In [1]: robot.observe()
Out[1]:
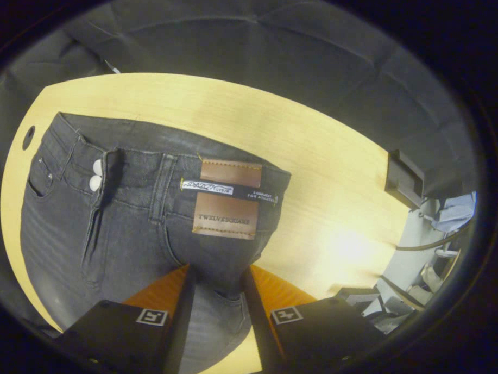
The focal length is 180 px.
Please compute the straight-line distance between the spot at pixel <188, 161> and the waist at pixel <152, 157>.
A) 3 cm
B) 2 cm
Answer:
A)
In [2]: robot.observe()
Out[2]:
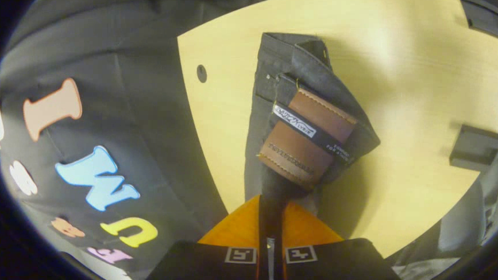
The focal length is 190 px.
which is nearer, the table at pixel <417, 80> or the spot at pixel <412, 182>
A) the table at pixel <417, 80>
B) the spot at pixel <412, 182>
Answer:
A)
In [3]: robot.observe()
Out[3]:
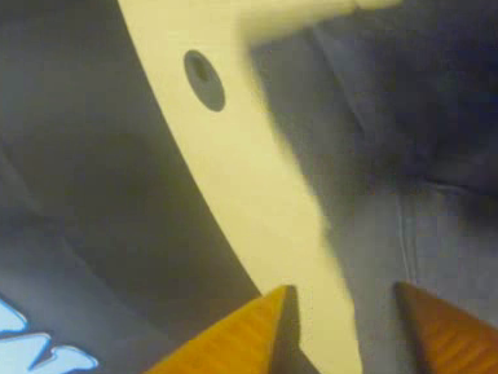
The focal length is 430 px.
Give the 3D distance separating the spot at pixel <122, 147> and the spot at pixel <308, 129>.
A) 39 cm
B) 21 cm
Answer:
A)
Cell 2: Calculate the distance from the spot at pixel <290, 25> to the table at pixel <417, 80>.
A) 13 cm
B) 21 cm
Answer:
B)
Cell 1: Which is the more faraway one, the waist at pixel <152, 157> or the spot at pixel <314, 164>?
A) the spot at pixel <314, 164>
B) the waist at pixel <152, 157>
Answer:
A)
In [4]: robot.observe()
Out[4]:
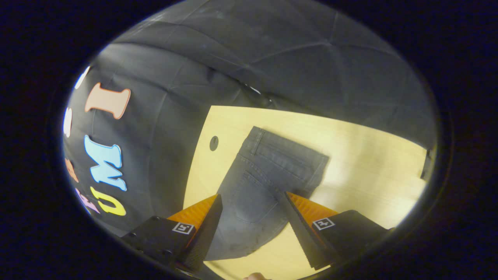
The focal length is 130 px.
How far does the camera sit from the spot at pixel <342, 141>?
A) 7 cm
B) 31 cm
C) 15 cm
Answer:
C)
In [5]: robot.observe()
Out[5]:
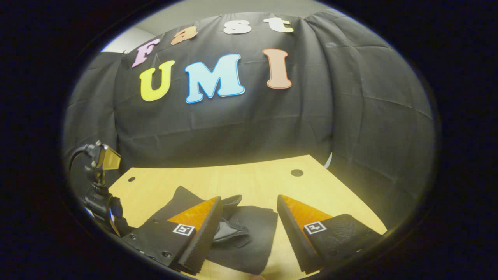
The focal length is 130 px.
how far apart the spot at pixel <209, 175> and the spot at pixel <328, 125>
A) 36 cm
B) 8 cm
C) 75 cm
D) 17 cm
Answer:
C)
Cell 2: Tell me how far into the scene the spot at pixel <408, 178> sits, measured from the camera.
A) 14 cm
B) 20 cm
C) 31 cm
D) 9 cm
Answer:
B)
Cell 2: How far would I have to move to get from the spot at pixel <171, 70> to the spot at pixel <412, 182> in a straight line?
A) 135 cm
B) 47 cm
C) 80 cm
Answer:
C)
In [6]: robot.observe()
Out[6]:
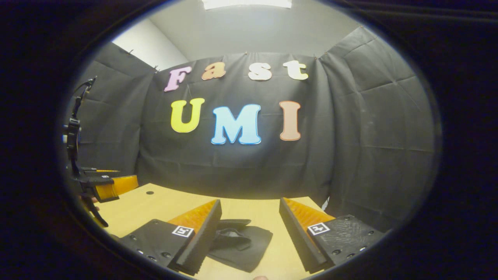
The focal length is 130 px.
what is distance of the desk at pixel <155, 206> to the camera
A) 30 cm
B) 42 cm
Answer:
B)
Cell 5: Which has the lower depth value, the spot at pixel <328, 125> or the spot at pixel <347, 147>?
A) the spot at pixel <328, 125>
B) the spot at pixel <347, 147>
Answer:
B)
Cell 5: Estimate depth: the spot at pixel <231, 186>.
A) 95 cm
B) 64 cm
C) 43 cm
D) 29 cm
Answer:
C)
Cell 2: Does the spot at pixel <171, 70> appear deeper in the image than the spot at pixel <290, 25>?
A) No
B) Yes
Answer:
B)
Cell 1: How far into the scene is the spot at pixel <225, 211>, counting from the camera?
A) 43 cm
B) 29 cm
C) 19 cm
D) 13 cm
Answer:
D)
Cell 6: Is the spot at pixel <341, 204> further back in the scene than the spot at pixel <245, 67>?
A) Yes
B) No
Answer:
B)
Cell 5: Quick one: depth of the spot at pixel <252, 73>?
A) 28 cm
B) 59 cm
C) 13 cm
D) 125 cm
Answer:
B)
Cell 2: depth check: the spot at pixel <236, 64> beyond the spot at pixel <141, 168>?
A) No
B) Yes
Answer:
A)
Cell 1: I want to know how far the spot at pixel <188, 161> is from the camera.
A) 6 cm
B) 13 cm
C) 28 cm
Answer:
B)
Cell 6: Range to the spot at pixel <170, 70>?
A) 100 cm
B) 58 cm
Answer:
A)
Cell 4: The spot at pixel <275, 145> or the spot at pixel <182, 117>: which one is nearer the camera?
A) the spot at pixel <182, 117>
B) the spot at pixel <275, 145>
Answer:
B)
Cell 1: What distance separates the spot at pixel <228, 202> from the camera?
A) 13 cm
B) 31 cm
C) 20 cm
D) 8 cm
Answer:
A)
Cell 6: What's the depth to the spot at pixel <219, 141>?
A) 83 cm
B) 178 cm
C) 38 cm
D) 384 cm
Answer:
A)
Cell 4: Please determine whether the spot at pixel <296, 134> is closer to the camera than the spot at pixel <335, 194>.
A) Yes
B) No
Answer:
B)
